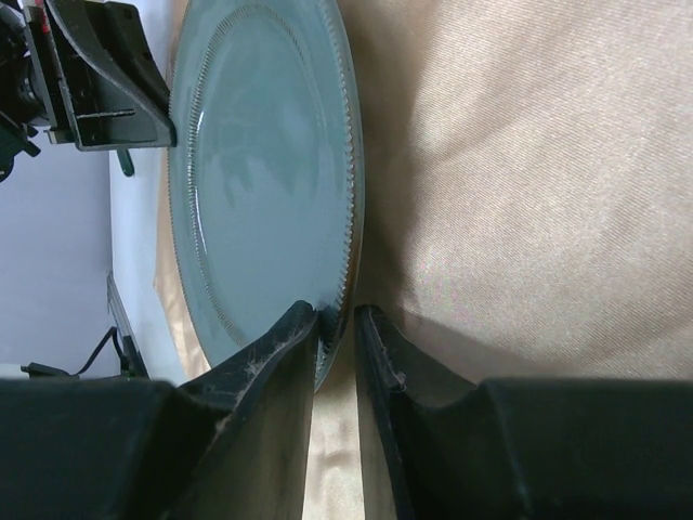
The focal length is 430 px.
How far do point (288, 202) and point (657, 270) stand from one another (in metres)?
0.132

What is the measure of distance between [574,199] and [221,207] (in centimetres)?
19.6

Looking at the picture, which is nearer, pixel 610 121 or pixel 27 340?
pixel 610 121

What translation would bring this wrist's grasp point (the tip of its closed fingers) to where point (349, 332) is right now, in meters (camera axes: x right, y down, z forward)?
(0.005, 0.010, 0.013)

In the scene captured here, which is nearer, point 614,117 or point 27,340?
point 614,117

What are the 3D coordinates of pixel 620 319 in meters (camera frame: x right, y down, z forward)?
(0.059, 0.013, 0.089)

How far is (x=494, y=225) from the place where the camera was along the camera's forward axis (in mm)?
113

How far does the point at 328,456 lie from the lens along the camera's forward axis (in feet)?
0.623

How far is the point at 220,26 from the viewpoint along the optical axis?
212mm

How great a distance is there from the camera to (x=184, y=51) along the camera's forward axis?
24.6cm

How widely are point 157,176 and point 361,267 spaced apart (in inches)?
12.73

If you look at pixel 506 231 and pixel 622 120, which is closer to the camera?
pixel 622 120

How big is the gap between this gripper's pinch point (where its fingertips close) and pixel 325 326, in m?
0.012

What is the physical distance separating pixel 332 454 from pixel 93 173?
2.304ft

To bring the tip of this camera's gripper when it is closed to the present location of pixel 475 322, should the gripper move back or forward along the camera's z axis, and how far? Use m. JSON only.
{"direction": "back", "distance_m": 0.029}

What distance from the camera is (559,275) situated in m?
0.099

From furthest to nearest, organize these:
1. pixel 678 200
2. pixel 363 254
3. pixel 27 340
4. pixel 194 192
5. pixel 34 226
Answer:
pixel 27 340 > pixel 34 226 > pixel 194 192 > pixel 363 254 > pixel 678 200

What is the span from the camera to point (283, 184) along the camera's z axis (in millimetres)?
184

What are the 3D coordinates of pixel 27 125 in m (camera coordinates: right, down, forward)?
(-0.263, -0.109, 0.349)

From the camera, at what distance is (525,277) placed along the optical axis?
0.350 feet

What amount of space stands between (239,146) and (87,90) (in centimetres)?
15.6

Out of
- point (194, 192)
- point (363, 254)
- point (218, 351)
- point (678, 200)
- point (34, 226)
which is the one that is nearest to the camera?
point (678, 200)

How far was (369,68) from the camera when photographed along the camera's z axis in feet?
0.482

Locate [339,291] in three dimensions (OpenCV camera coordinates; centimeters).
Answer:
(-0.1, 1.1, 13.3)

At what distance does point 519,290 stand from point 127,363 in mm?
624

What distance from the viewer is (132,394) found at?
0.032m

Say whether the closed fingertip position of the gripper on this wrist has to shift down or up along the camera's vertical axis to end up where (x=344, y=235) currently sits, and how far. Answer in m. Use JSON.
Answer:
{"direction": "up", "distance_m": 0.025}
